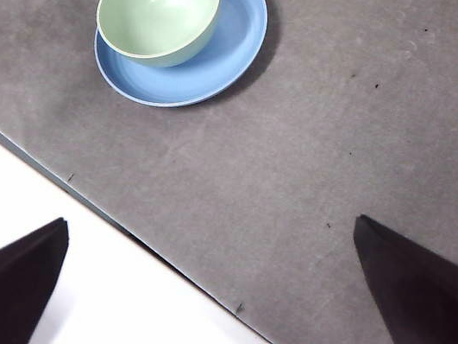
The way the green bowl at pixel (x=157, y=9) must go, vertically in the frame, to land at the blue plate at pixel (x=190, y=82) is down.
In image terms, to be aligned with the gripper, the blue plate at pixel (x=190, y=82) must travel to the right.
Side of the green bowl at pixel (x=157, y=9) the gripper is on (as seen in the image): right
